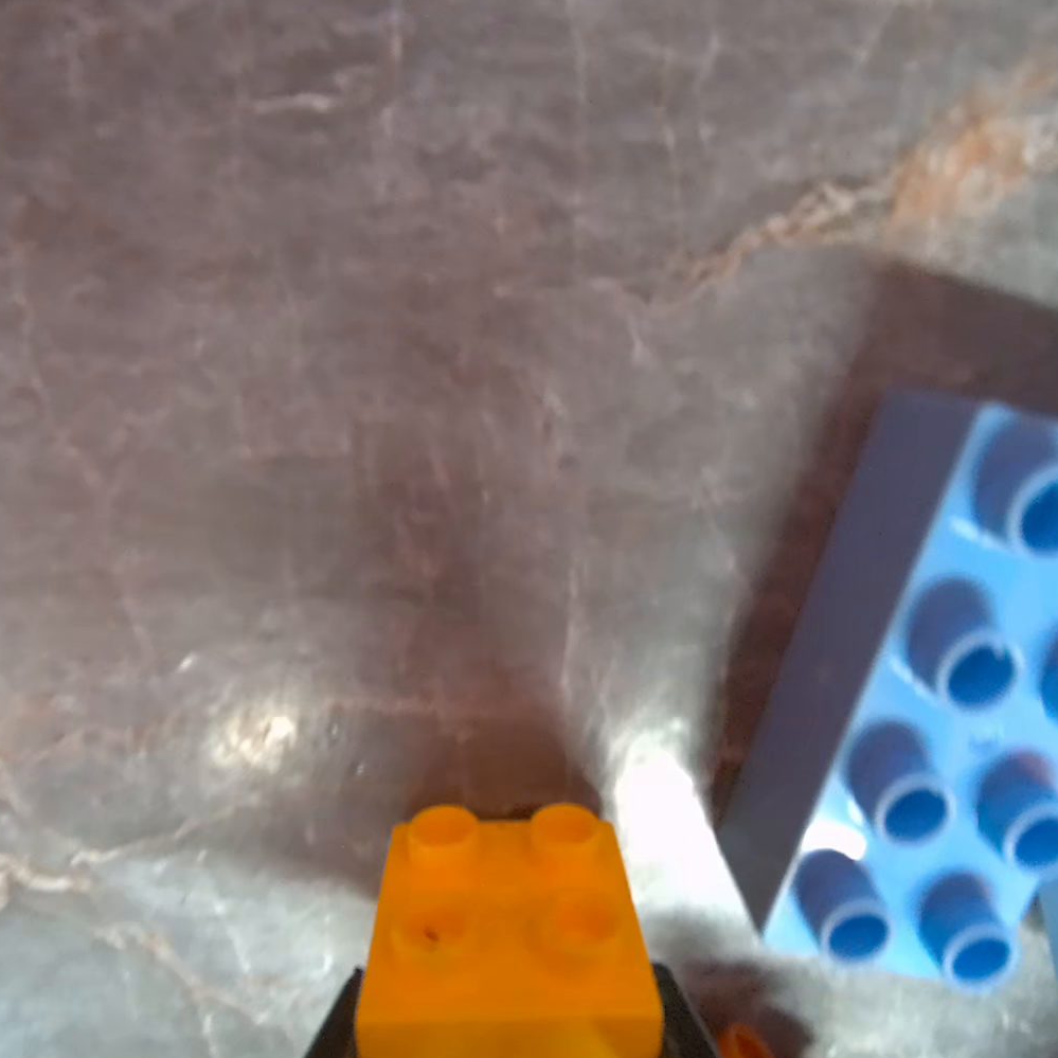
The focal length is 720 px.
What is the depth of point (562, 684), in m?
0.098
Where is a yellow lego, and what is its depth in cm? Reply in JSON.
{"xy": [509, 1006], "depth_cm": 7.3}
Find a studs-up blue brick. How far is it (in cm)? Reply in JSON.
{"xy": [1025, 556], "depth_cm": 7.1}
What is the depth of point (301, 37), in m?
0.074
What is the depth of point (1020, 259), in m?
0.083
